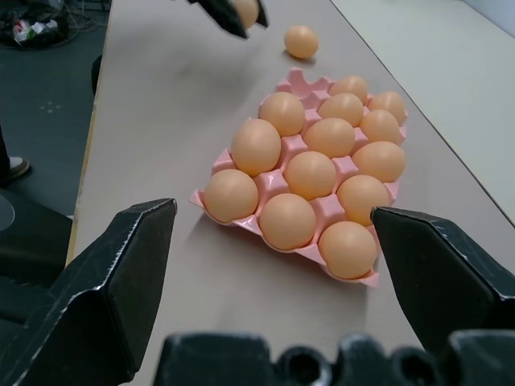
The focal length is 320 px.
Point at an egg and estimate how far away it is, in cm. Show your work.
Position in the image: (286, 217)
Edge pixels: (258, 221), (315, 221)
Apparent span = 315 - 258 = 57 px
Real span ≈ 3.9 cm
Distance from the camera = focal length * real span / apparent span = 320 * 3.9 / 57 = 21.9 cm
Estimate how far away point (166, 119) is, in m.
0.316
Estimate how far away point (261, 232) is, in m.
0.216
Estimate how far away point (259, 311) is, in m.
0.206
